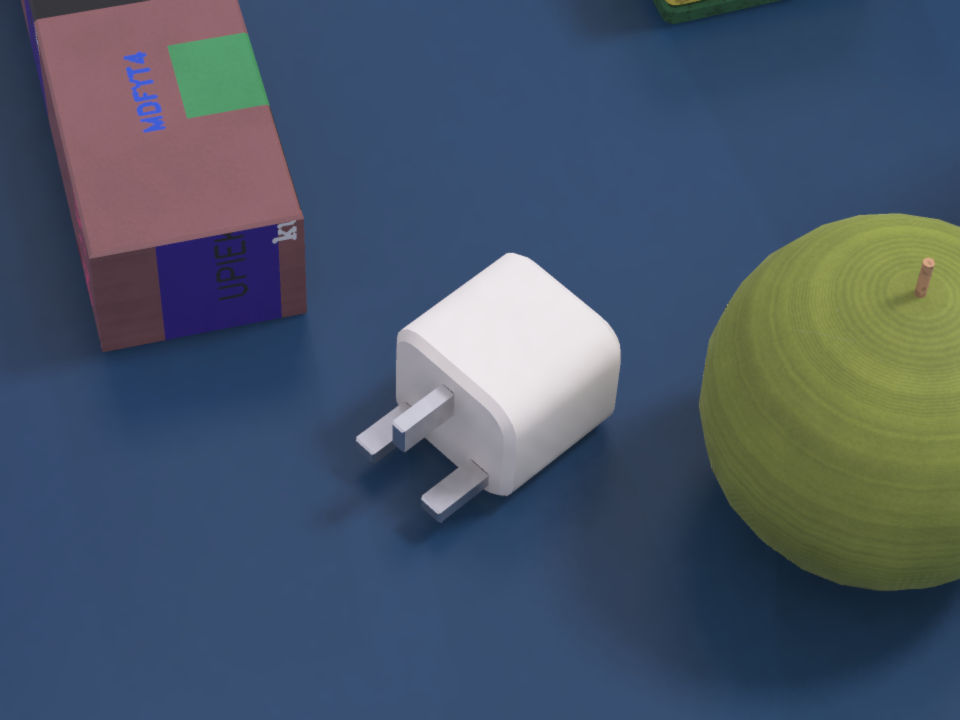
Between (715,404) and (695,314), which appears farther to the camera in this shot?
(695,314)

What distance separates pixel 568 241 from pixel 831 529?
0.131m

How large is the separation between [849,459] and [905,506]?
0.015 meters

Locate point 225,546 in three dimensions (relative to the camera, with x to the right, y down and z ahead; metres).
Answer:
(-0.058, 0.042, 0.571)

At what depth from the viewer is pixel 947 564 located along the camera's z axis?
531 mm

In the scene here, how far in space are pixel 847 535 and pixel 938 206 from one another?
14.2 centimetres

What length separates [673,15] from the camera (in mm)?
671

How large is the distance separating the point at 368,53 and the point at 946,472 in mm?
220

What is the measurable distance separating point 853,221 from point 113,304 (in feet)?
0.566

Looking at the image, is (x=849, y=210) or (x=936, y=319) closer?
(x=936, y=319)

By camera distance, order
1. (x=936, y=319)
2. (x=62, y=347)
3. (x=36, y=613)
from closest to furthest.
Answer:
(x=936, y=319), (x=36, y=613), (x=62, y=347)

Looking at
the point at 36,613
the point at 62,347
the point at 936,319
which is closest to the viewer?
the point at 936,319

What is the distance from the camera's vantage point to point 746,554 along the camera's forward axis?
57.4 cm

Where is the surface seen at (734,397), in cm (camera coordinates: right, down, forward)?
(5.4, 0.8, 53.3)

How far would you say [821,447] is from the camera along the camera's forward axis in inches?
20.42

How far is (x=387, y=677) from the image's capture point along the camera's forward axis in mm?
552

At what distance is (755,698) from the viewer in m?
0.552

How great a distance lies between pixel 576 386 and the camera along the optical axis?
0.564 metres

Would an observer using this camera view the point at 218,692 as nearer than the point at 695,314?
Yes

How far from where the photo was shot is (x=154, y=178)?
1.926 feet

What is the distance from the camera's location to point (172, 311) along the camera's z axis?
1.956ft

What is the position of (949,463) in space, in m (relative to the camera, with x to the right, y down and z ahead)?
(0.096, 0.021, 0.515)
